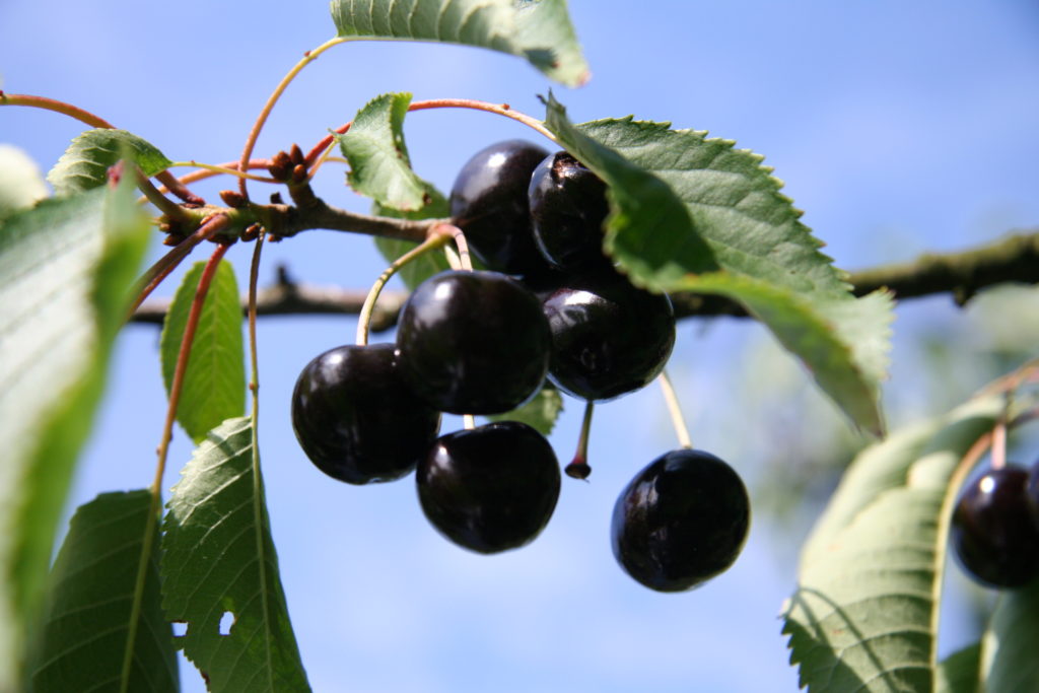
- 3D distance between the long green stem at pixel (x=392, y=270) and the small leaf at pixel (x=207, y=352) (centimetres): 6.9
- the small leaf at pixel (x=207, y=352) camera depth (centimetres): 28.0
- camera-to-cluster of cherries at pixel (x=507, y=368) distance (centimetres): 20.0
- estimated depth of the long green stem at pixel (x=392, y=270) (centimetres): 22.5
